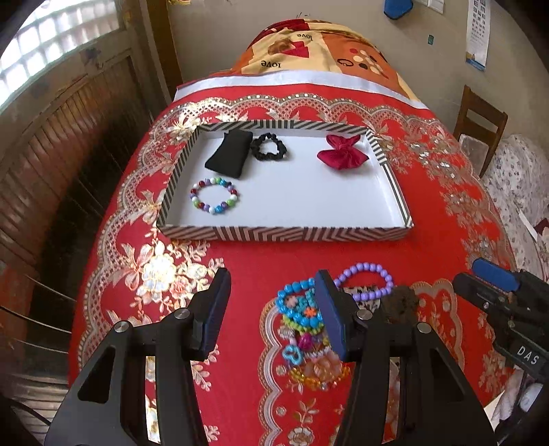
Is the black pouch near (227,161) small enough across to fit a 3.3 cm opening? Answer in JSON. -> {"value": false}
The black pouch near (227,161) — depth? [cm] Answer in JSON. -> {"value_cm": 30.5}
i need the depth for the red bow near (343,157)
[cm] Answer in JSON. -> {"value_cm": 31.0}
